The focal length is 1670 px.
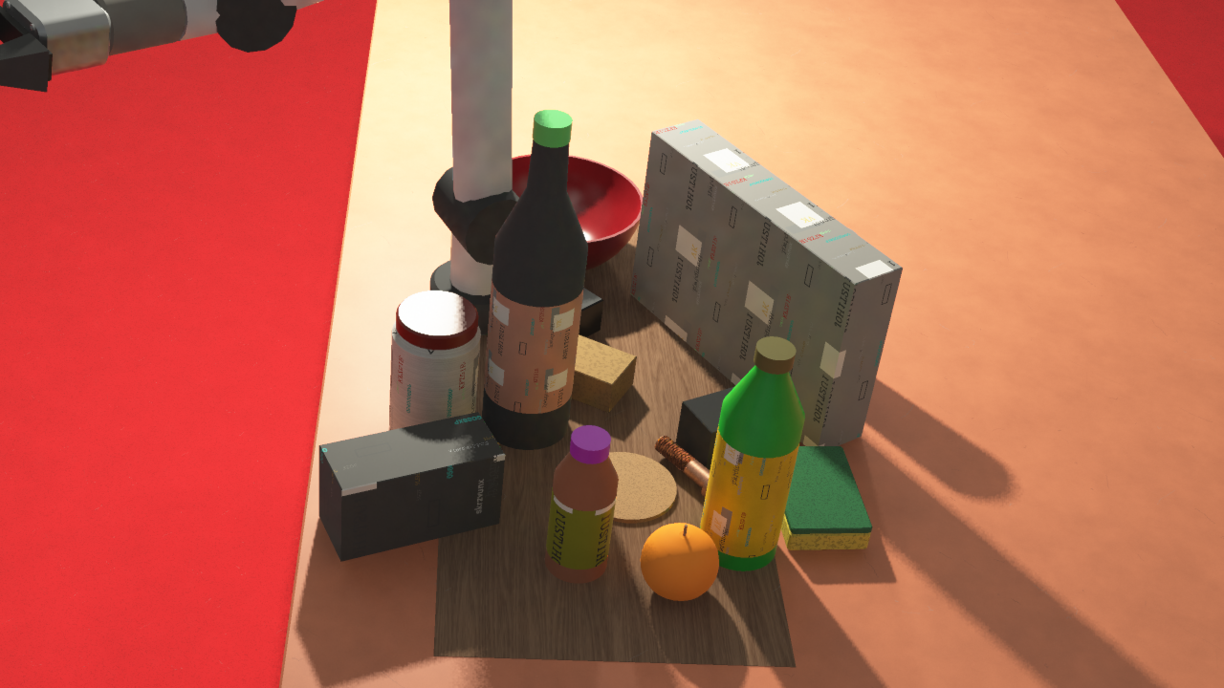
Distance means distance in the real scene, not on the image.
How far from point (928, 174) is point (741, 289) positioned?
500 mm

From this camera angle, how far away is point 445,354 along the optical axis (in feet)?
4.454

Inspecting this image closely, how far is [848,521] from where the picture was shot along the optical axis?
1.364 m

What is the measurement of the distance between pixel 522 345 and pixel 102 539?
1.082 metres

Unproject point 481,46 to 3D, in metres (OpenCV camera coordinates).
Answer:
(-0.109, -0.249, 1.396)

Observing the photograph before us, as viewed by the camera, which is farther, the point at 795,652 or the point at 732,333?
the point at 732,333

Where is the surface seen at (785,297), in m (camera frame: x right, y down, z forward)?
(0.149, -0.040, 1.440)

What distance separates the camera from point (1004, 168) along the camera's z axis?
192.9 centimetres

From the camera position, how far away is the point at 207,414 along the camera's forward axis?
96.76 inches

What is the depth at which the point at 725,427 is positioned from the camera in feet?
4.186

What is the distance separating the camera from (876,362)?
4.736ft

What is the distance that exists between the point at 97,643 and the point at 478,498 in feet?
3.141

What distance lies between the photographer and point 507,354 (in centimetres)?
138.0

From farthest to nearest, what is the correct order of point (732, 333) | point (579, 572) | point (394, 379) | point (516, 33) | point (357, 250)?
point (516, 33) → point (357, 250) → point (732, 333) → point (394, 379) → point (579, 572)

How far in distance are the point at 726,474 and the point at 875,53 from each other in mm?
1004

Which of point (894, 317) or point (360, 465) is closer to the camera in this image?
point (360, 465)

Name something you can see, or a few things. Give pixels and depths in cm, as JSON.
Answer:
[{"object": "jar", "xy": [433, 358], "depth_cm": 135.5}, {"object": "bottle", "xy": [535, 300], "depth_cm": 134.1}]

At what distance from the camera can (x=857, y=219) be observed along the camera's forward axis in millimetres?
1803
